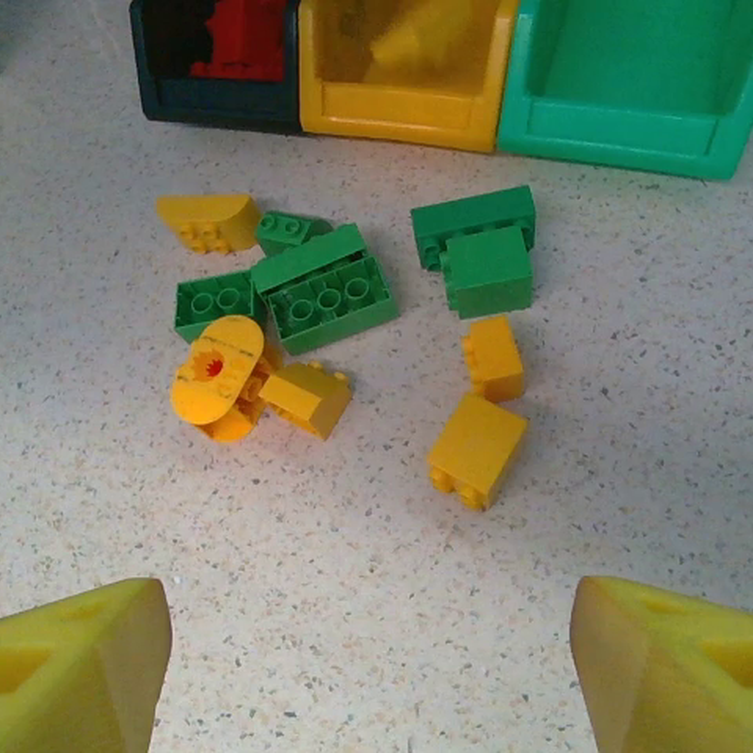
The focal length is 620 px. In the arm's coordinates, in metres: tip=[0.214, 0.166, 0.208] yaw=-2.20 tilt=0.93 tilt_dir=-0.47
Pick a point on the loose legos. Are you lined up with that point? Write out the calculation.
Loose legos: pixel (327, 291)
Going straight down, the gripper lands at: (462, 658)
Offset right in the image: about -0.057 m
Offset up in the image: about 0.181 m
Image right, in the arm's axes = (cos(yaw), sin(yaw)) = (cos(-2.20), sin(-2.20)) = (-0.589, -0.808)
Image up, in the arm's axes = (-sin(yaw), cos(yaw)) = (0.808, -0.589)
Move = offset right * image right + offset up * image up = -0.057 * (-0.589, -0.808) + 0.181 * (0.808, -0.589) = (0.180, -0.061) m
Target = tip + move = (0.214, 0.166) + (0.180, -0.061) = (0.394, 0.105) m
Length of the move = sqrt(0.180^2 + (-0.061)^2) = 0.190 m
Lined up (within 0.02 m)? 0.190 >= 0.02, so no
